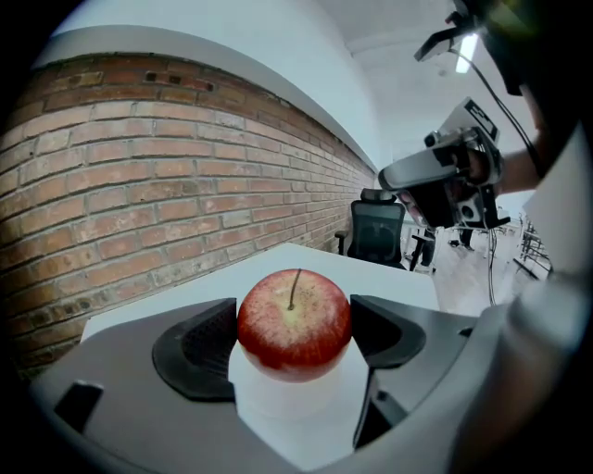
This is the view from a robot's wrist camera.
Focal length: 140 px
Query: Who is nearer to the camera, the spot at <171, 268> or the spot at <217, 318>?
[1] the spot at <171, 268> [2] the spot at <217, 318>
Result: [2]
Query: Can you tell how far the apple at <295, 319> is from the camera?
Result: 6 cm.
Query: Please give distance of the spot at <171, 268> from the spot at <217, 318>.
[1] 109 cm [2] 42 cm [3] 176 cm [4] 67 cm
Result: [2]
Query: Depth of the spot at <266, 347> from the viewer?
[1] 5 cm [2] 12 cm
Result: [1]
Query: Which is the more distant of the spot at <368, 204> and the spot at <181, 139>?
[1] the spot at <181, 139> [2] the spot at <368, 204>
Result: [2]
